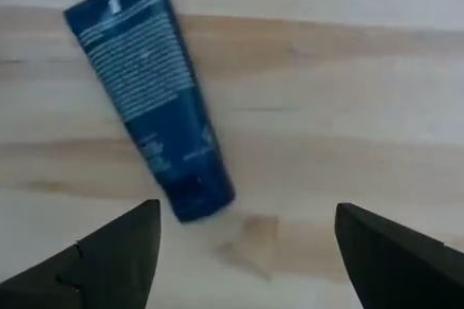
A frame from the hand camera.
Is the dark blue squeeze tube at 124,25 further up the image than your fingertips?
Yes.

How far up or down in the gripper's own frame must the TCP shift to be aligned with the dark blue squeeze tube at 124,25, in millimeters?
Shift 57 millimeters up.

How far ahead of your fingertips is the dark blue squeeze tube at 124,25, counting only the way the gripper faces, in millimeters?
The dark blue squeeze tube at 124,25: 51 millimeters.

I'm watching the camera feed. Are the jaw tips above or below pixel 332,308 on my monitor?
In the 2D image, the jaw tips are above pixel 332,308.

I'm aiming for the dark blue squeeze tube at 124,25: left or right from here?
I'd say left.

